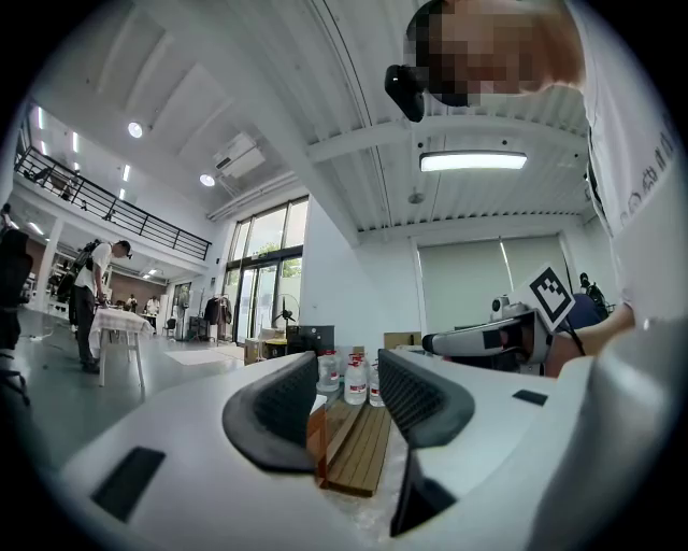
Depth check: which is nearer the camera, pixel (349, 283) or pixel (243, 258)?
Pixel (349, 283)

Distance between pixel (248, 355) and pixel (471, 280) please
4.37 m

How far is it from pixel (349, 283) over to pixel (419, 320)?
1.38 m

